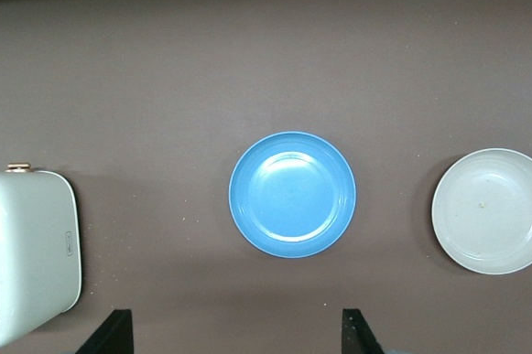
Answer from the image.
Taken left-right from the claw, the toaster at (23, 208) is located 29.6 centimetres to the left.
Along the tool axis, the toaster sits beyond the tool tip by 28.9 centimetres.
The lateral shift required before the jaws line up with the blue plate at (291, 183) is 5.8 centimetres to the right.
Depth-wise, along the approach, the blue plate lies in front of the fingers by 40.9 centimetres.
Seen from the wrist camera, the blue plate sits off the gripper axis vertically, at 2.5 centimetres up.
